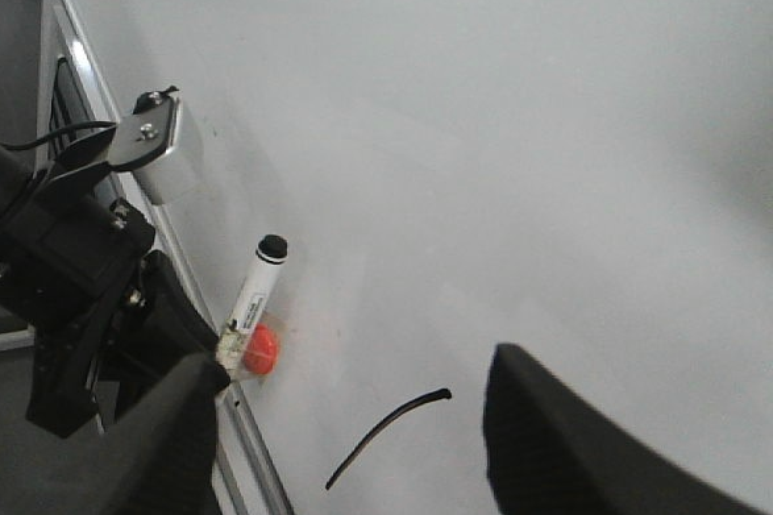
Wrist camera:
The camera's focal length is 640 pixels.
Moving forward 0.098 metres along where it's aimed, does the hand stay short of the white marker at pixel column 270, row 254?
A: Yes
B: No
=> A
So is the white marker left of the fingers, or right of them?
A: left
B: right
=> A
